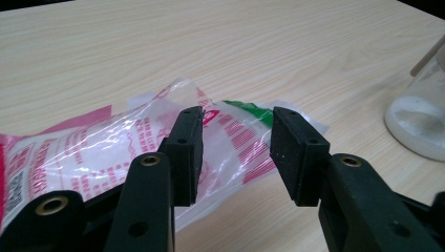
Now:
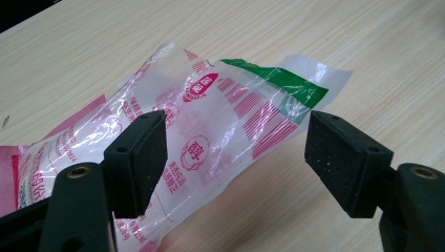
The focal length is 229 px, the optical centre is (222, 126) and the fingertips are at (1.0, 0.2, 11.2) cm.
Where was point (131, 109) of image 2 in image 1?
[143, 128]
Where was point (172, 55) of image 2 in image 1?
[186, 89]
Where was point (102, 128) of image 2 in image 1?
[113, 138]
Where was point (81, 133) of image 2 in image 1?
[93, 139]
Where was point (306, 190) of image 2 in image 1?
[276, 221]
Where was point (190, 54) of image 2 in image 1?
[200, 92]
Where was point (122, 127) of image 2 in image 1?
[132, 141]
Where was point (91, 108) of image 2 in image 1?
[98, 116]
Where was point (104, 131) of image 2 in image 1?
[115, 142]
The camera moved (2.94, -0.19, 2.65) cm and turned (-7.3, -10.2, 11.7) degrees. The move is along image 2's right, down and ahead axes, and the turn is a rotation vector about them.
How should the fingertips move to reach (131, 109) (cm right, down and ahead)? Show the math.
In image 1: (143, 128)
Lens distortion: small
Corrected for the turn = (143, 128) rotated by (7.3, 10.2, -11.7) degrees = (185, 111)
Shift in x = 185 - 131 = 54 px
Pixels from centre = 185 - 222 = -37 px
Depth = (focal length * move right - pixels from centre * move ahead) / shift = (229 * 2.94 - (-37) * 2.65) / 54 = (673.26 - (-98.05)) / 54 = 771.31 / 54 = 14.3 cm
Right of the camera = (x - centre x) * depth / focal length = (131 - 222) * 14.3 / 229 = -5.7 cm
Down from the camera = (y - centre y) * depth / focal length = (109 - 126) * 14.3 / 229 = -1.1 cm
Offset = (right, down, depth) - fingertips = (-5.7, -1.1, 14.3) - (1.0, 0.2, 11.2) = (-6.7, -1.3, 3.1) cm
Would closing now pinch that exact spot? no
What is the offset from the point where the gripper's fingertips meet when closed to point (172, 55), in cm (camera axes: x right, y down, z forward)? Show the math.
In image 1: (186, 89)
Lens distortion: small
Corrected for the turn = (186, 89) rotated by (7.3, 10.2, -11.7) degrees = (217, 63)
Shift in x = 217 - 172 = 45 px
Pixels from centre = 217 - 222 = -5 px
Depth = (focal length * move right - pixels from centre * move ahead) / shift = (229 * 2.94 - (-5) * 2.65) / 45 = (673.26 - (-13.25)) / 45 = 686.51 / 45 = 15.3 cm
Right of the camera = (x - centre x) * depth / focal length = (172 - 222) * 15.3 / 229 = -3.3 cm
Down from the camera = (y - centre y) * depth / focal length = (55 - 126) * 15.3 / 229 = -4.7 cm
Offset = (right, down, depth) - fingertips = (-3.3, -4.7, 15.3) - (1.0, 0.2, 11.2) = (-4.3, -4.9, 4.1) cm
Would closing now pinch that exact spot? no
